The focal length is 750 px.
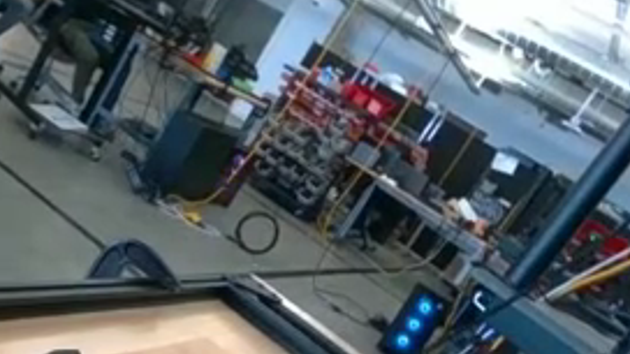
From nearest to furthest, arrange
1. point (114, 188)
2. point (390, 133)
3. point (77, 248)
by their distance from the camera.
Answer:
point (77, 248), point (114, 188), point (390, 133)

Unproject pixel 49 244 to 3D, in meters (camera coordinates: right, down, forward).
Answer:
(-0.930, 0.232, 2.523)

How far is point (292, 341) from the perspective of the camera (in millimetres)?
878

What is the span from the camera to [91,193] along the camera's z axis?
126.04 inches

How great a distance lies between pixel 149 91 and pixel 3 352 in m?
3.82

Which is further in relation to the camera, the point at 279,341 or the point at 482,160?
the point at 482,160

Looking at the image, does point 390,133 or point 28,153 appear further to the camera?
point 390,133

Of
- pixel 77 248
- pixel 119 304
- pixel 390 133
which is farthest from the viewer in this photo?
pixel 390 133

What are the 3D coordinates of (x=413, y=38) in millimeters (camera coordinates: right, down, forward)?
(588, -856, 4940)

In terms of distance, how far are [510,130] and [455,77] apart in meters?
0.48

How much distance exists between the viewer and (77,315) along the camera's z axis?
0.65 metres

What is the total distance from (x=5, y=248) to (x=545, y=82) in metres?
3.55

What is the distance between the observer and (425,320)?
341.1 cm

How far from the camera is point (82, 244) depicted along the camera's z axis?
8.795 ft

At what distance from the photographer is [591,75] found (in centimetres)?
480.1

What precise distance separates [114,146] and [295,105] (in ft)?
3.84

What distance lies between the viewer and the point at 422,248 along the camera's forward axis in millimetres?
4760

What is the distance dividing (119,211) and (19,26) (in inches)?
54.13

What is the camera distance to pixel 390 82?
16.025ft

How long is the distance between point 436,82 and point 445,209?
90.1 centimetres

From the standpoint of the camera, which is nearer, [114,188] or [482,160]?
[114,188]

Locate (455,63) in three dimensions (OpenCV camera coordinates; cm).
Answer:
(82.3, -67.4, 481.0)

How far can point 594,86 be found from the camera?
481.7cm
